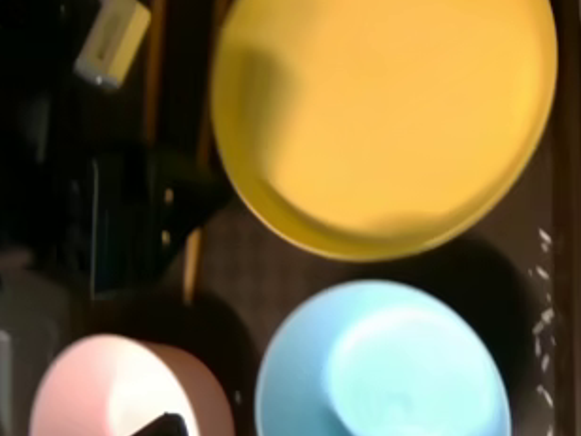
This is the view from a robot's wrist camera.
A string stretched from the spot at [514, 129] to the spot at [261, 142] would measure 140 mm.
The spot at [431, 93] sits 307 mm from the camera.
The distance between the lens and the spot at [514, 129] is 283 mm.
The camera sees the spot at [374, 140] at a depth of 321 mm.
For the spot at [261, 142] versus the spot at [442, 151], closer to the camera is the spot at [442, 151].
Along the camera's viewing axis, the spot at [383, 91] is 321 mm out.
